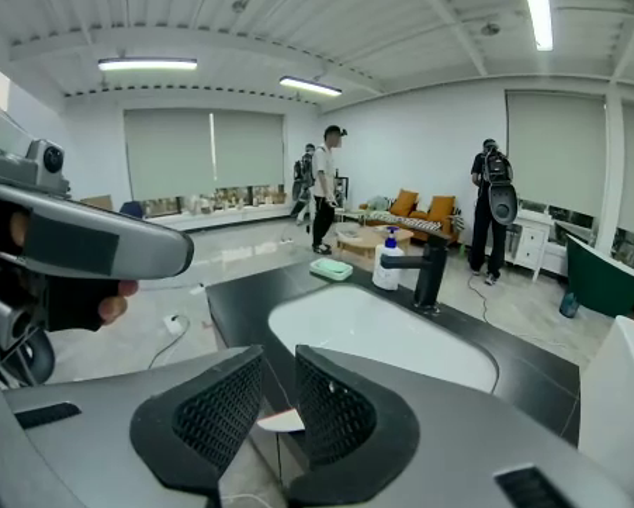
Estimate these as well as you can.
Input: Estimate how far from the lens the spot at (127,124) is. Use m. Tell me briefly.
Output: Approximately 2.55 m.
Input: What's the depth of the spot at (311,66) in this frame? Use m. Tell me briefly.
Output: Looks like 2.41 m.
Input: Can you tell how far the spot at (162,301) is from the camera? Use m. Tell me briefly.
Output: Roughly 1.61 m from the viewpoint.
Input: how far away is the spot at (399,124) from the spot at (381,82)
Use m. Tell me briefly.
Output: Just about 0.84 m.
